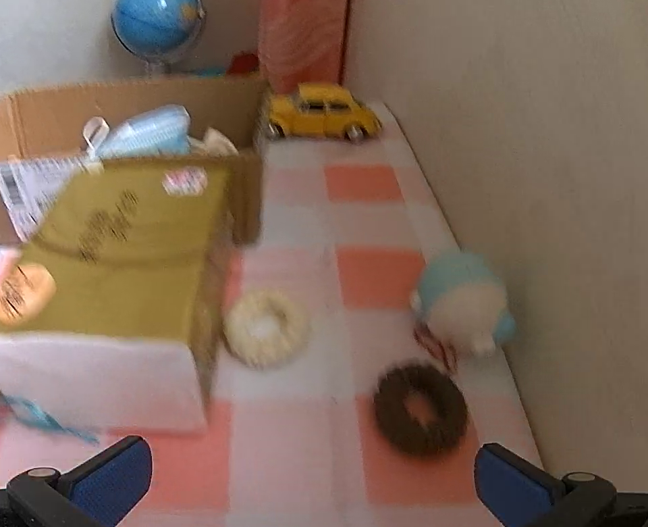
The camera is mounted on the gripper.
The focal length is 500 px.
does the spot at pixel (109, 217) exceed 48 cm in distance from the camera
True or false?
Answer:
false
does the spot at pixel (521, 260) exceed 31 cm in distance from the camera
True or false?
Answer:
false
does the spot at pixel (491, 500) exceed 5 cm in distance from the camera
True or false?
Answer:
true
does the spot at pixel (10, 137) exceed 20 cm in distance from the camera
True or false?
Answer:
true
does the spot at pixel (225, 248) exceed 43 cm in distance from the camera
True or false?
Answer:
false
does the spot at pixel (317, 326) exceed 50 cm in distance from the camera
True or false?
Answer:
false
